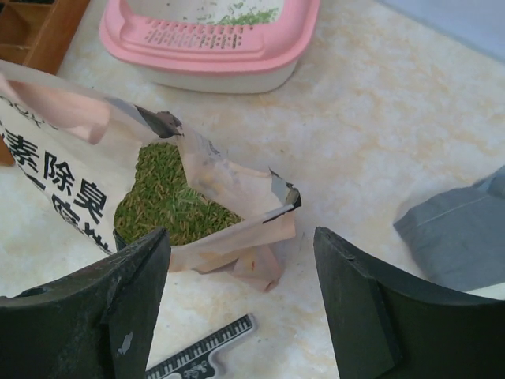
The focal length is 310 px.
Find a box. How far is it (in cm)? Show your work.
Location: (212, 43)
Edge pixels: (105, 46), (307, 46)
Size in the image = 307 - 105 = 202 px
Real size ≈ 25.2 cm
Depth = focal length × real size / size in the image = 310 × 25.2 / 202 = 38.7 cm
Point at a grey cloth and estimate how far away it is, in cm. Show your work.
Location: (458, 229)
Edge pixels: (447, 192), (487, 285)
Size in the image = √((487 - 447)² + (285 - 192)²) = 101 px
Real size ≈ 9.3 cm
Depth = focal length × real size / size in the image = 310 × 9.3 / 101 = 28.5 cm
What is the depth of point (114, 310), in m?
0.085
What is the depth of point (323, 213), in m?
0.374
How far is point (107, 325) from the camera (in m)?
0.081
